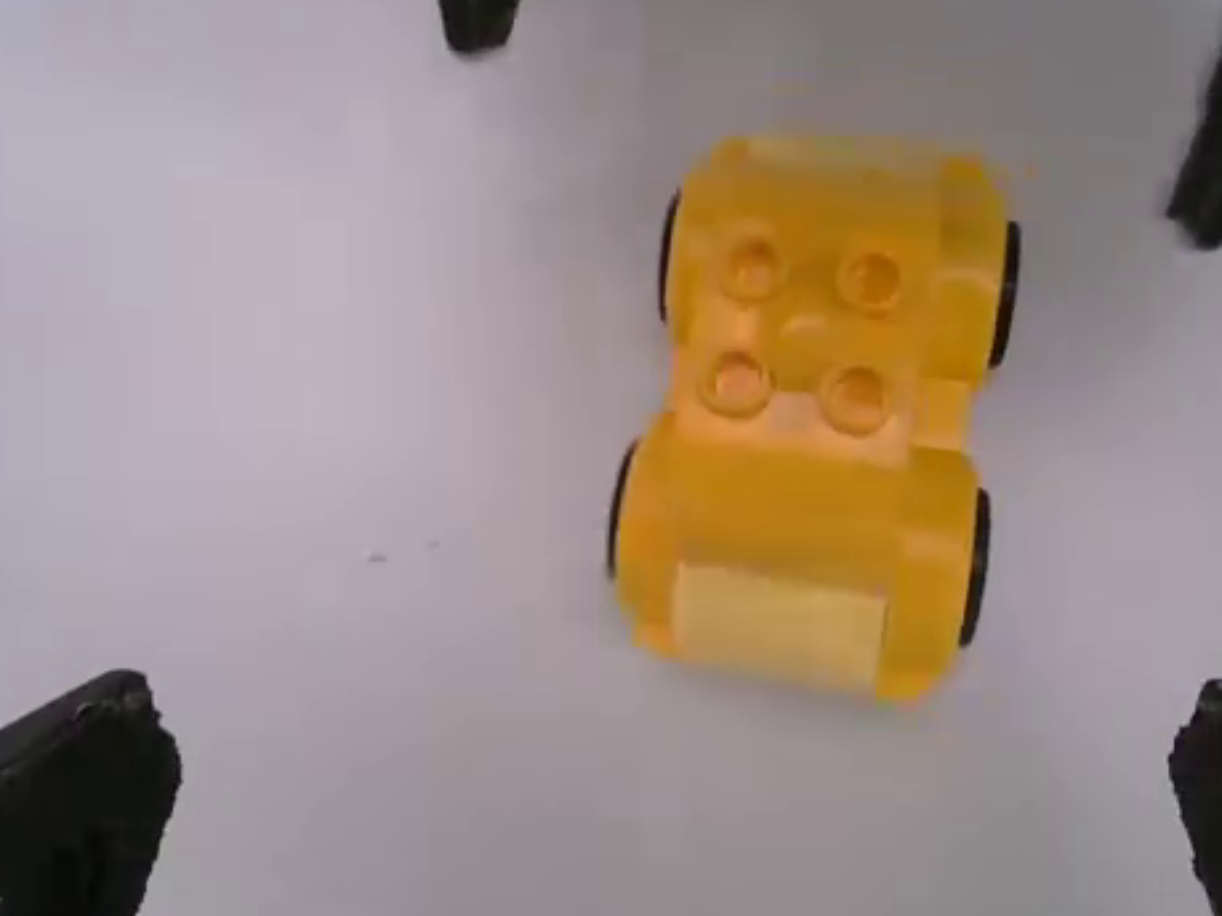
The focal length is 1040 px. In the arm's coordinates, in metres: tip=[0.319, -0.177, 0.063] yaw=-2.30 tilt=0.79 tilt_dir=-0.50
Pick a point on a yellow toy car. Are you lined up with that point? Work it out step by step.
Yellow toy car: pixel (789, 536)
Spot straight below the gripper: (794, 712)
Gap right in the picture ≈ 0.005 m
Gap up in the picture ≈ 0.026 m
Picture right, in the arm's axes = (cos(yaw), sin(yaw)) = (cos(-2.30), sin(-2.30)) = (-0.666, -0.746)
Picture up, in the arm's axes = (-sin(yaw), cos(yaw)) = (0.746, -0.666)
Move = gap right × picture right + gap up × picture up = 0.005 × (-0.666, -0.746) + 0.026 × (0.746, -0.666) = (0.016, -0.021) m
New position = tip + move = (0.319, -0.177) + (0.016, -0.021) = (0.335, -0.198) m
Distance to move = √(0.016² + (-0.021)²) = 0.026 m
Lined up (within 0.02 m)? 0.026 ≥ 0.02, so no
